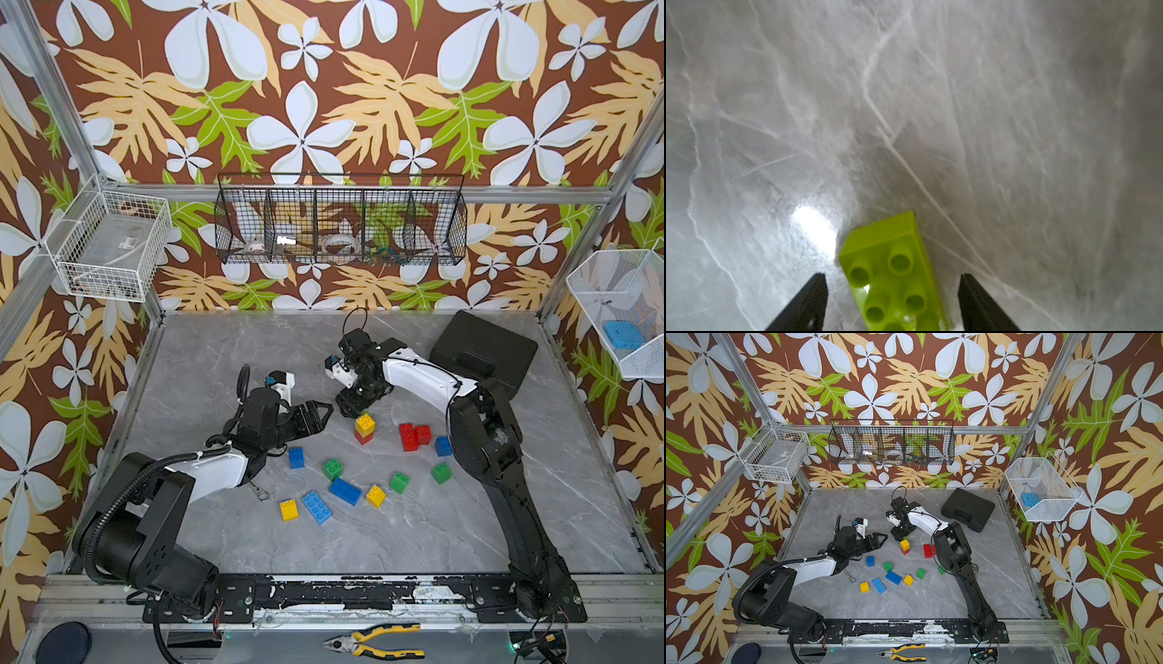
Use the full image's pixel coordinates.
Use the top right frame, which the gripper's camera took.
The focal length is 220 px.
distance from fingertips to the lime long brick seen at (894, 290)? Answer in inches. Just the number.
0.5
